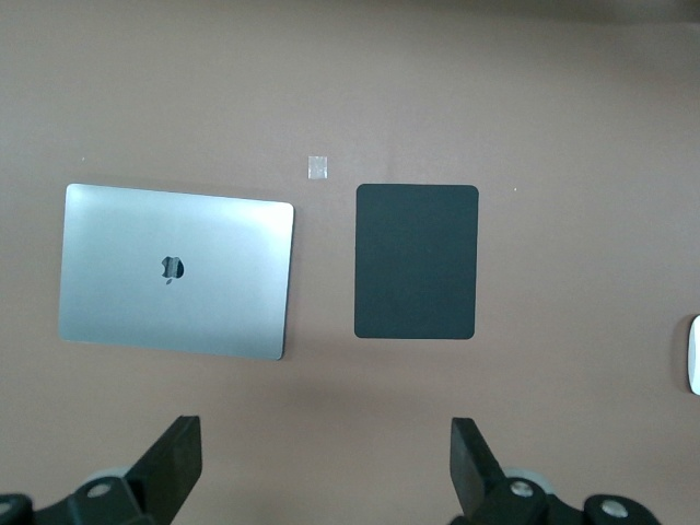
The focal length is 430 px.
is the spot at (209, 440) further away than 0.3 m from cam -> Yes.
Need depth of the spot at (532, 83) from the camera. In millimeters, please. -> 557 mm.
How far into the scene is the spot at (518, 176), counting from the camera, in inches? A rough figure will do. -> 22 in.
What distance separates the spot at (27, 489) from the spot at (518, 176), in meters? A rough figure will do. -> 0.80 m.
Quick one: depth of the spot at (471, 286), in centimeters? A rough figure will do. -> 57 cm.
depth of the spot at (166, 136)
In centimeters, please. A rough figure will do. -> 56 cm.
